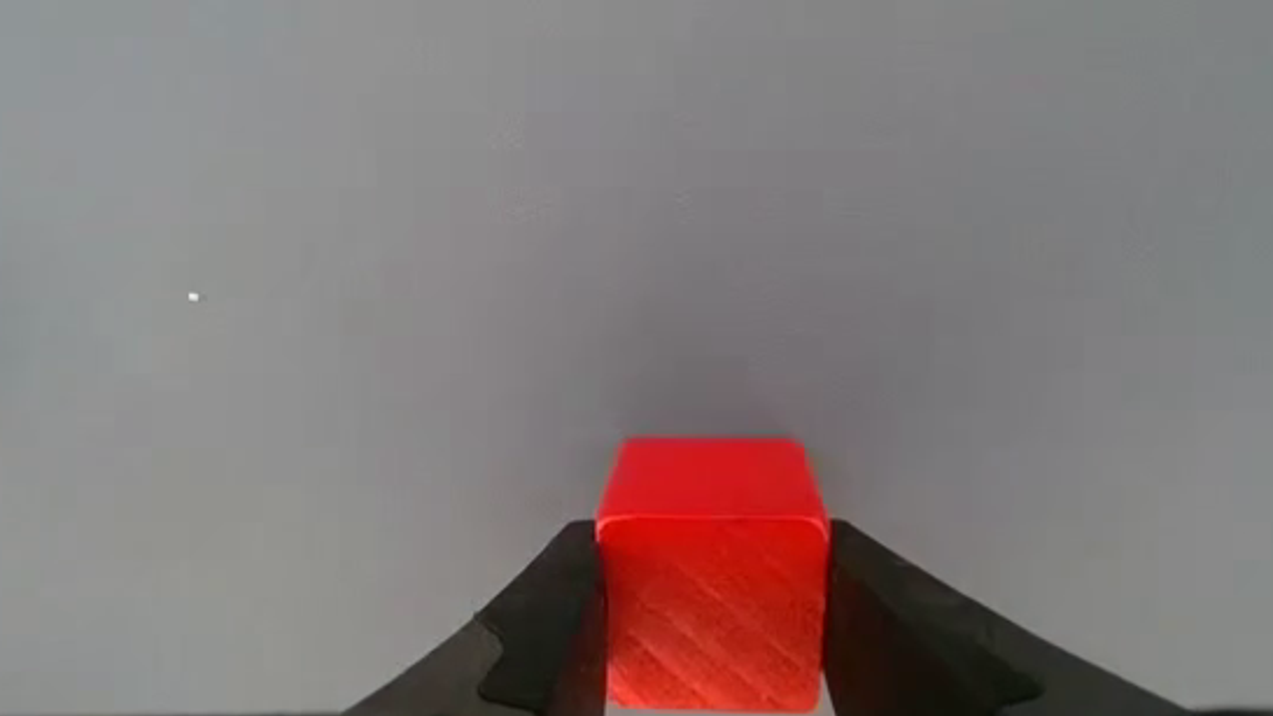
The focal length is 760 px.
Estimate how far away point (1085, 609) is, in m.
0.122
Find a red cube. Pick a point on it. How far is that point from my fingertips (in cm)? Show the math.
Where the fingertips would meet: pixel (712, 559), depth ~ 11.0 cm
Red cube: pixel (707, 572), depth ~ 9.4 cm
Forward = object depth - fingertip depth = 9.4 - 11.0 = -1.6 cm
Right of the fingertips ~ -0.2 cm
Down from the fingertips ~ -0.1 cm
Distance = sqrt(forward**2 + right**2 + down**2) = sqrt((-1.6)**2 + (-0.2)**2 + (-0.1)**2) = 1.6 cm
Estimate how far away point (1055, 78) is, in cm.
9.8
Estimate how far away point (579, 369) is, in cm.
11.6
